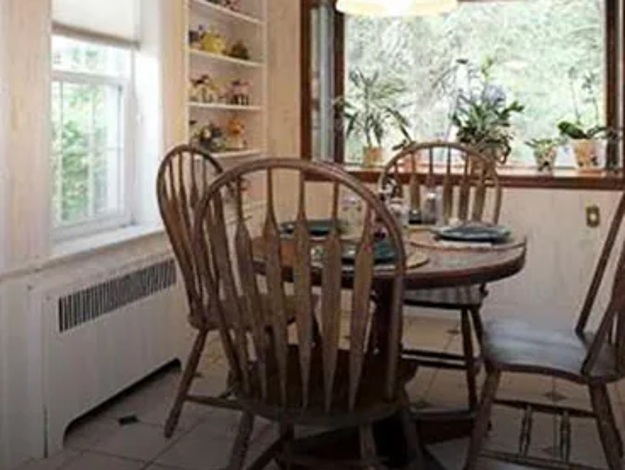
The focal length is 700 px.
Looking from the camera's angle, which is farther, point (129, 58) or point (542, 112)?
point (542, 112)

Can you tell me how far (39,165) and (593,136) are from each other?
2.89 metres

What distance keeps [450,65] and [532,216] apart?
3.43 feet

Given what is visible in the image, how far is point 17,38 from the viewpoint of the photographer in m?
2.35

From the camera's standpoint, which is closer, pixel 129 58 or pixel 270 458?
pixel 270 458

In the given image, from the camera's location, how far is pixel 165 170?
2.54 m

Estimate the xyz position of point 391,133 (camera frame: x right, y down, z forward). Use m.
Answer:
(0.50, -0.64, 4.31)

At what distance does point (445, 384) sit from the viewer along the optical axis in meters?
3.09

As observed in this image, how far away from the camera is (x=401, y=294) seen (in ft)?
5.56

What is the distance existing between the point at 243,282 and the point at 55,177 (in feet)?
4.73

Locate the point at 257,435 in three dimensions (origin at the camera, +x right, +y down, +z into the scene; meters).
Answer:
(-0.20, 0.73, 2.69)

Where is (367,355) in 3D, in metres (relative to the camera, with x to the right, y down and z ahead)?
(0.18, 0.37, 2.24)

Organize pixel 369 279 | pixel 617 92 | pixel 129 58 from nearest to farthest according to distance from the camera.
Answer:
pixel 369 279
pixel 129 58
pixel 617 92

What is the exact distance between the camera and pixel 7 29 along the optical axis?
230 cm

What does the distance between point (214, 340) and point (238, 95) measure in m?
1.44

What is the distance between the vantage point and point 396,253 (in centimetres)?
162

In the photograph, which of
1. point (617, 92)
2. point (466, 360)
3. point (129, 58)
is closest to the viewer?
point (466, 360)

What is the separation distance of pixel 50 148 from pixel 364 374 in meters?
1.42

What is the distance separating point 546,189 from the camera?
12.6 feet

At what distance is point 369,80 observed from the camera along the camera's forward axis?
14.1 feet

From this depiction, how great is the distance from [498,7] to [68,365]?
3061mm

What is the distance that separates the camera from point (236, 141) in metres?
4.15

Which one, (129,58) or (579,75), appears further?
(579,75)
